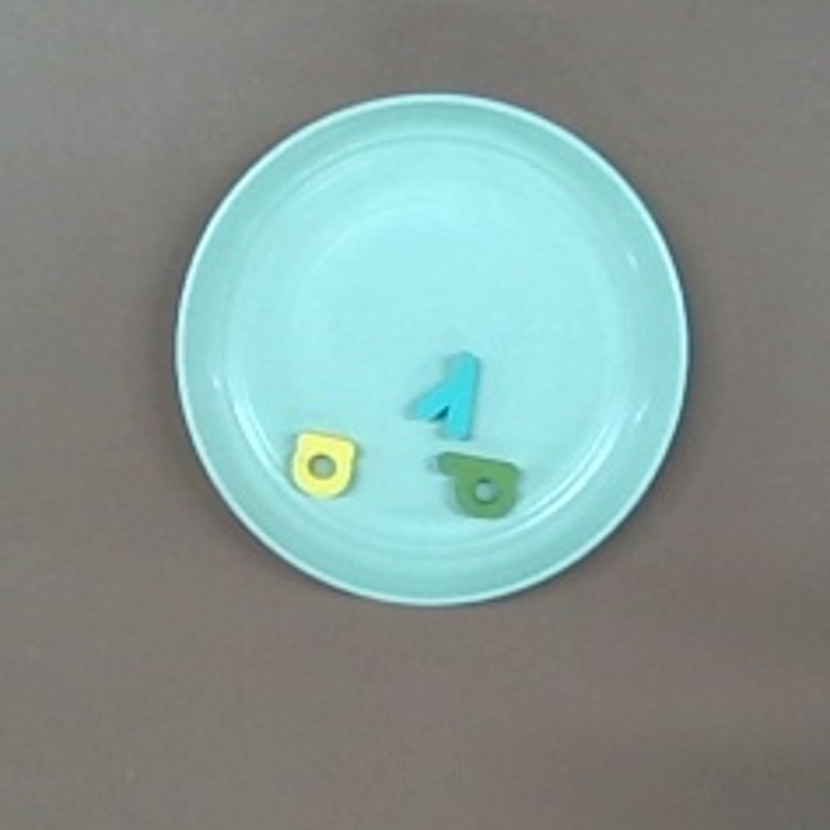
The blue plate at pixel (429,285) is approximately 19.9 centimetres in width.
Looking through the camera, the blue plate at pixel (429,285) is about 54.2 centimetres away.
